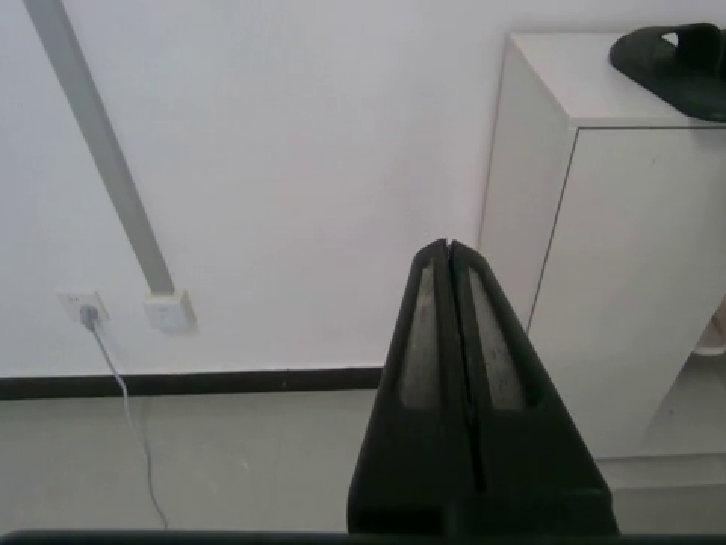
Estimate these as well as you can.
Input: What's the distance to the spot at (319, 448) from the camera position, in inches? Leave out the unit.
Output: 42.5
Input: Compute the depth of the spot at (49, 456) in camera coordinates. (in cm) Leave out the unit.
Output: 111.5
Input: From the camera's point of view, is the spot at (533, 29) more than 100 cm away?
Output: No
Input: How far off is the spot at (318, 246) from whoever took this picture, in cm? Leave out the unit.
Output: 91.6
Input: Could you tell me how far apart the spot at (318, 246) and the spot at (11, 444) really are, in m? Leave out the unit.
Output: 0.833
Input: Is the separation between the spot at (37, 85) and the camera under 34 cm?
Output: No
